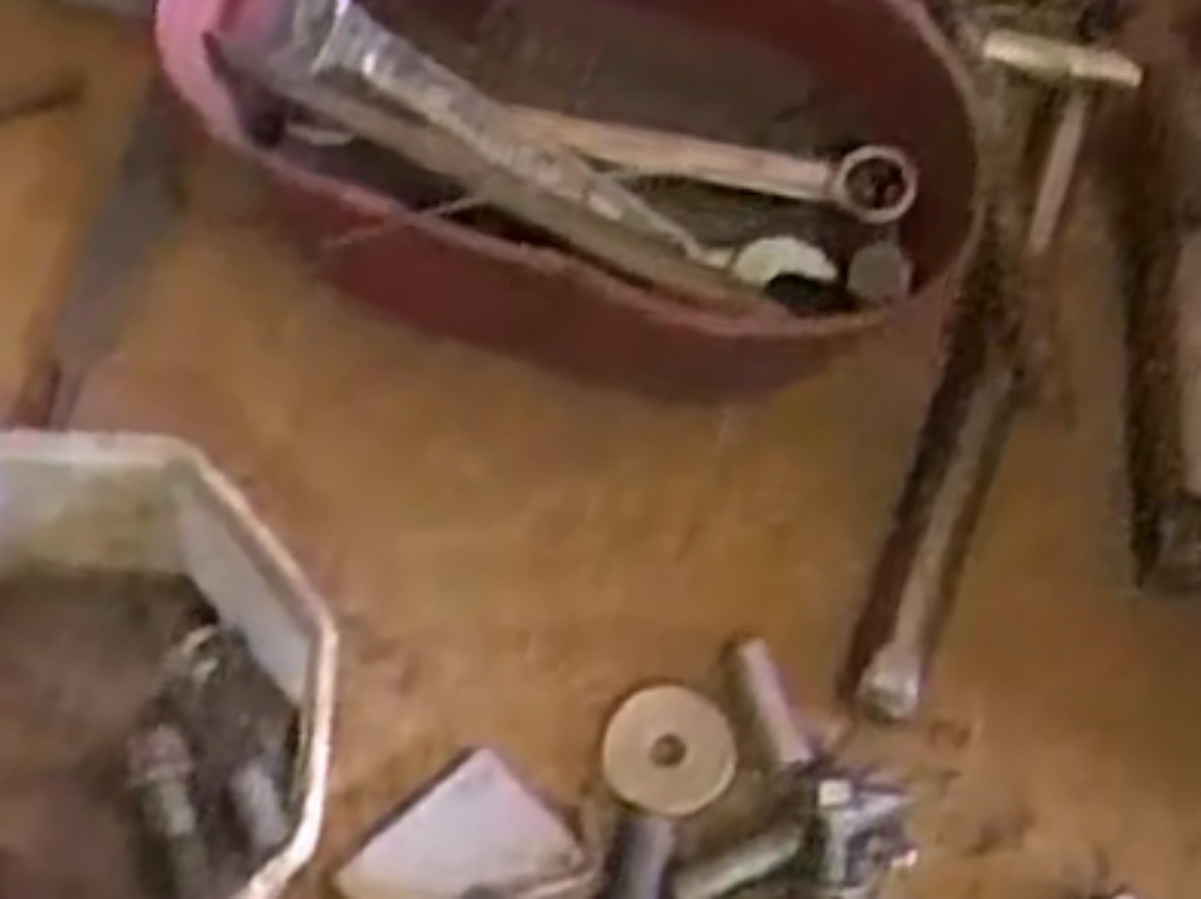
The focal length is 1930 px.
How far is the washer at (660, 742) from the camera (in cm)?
46.7
